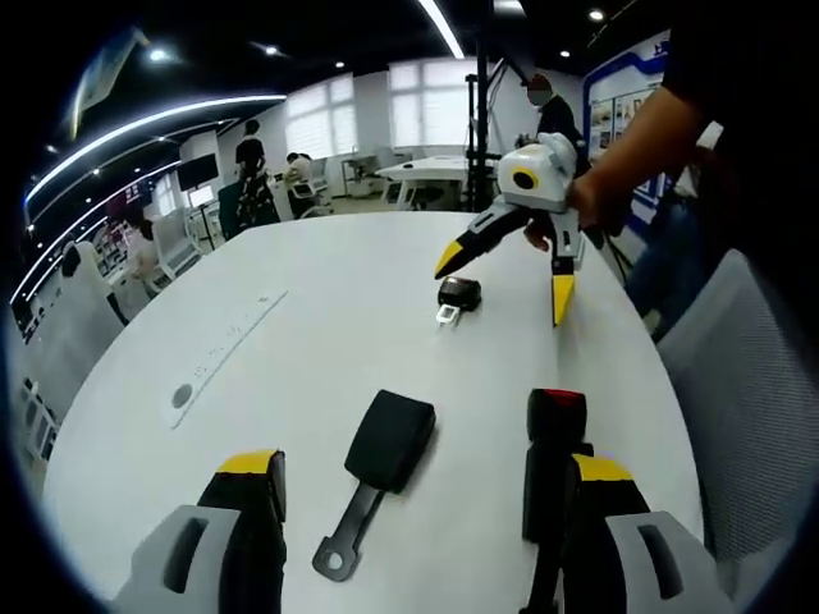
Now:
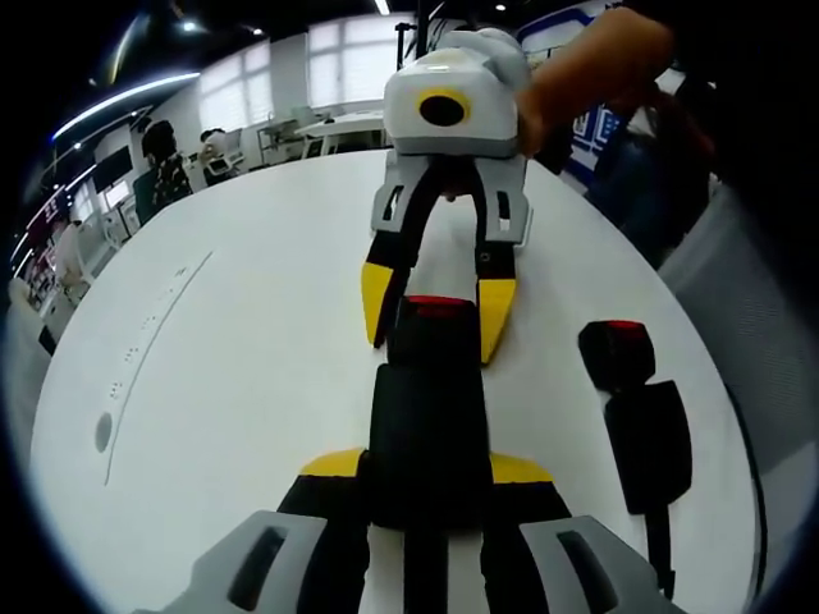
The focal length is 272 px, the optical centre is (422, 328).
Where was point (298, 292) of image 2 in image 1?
[348, 332]
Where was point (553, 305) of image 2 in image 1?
[525, 366]
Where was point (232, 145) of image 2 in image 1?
[316, 172]
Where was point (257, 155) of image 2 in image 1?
[341, 185]
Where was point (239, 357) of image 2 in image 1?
[301, 367]
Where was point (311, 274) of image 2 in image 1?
[360, 321]
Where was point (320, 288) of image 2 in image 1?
[363, 332]
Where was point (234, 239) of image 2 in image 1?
[310, 280]
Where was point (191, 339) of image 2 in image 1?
[268, 348]
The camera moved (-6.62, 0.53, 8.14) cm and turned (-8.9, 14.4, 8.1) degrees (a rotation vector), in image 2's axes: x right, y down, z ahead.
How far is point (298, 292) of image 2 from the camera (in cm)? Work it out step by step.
Same point in image 1: (348, 332)
Lens distortion: too large to triangulate
Depth ≈ 20.4 cm
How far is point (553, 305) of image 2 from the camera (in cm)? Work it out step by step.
Same point in image 1: (525, 366)
Lens distortion: too large to triangulate
Depth ≈ 19.8 cm
